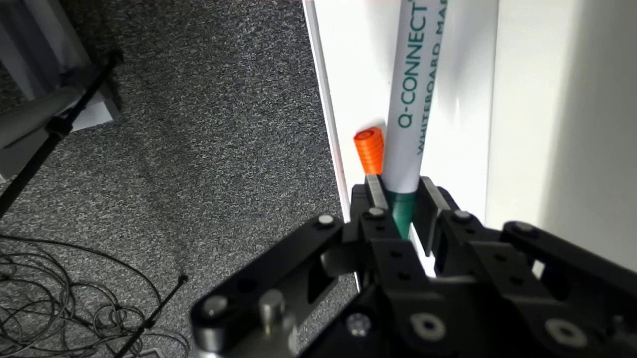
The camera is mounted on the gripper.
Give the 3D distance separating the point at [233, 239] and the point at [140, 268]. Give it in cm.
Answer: ~29.8 cm
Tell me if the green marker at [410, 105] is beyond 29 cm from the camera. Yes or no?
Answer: no
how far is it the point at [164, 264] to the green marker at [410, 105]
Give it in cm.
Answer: ~107.4 cm
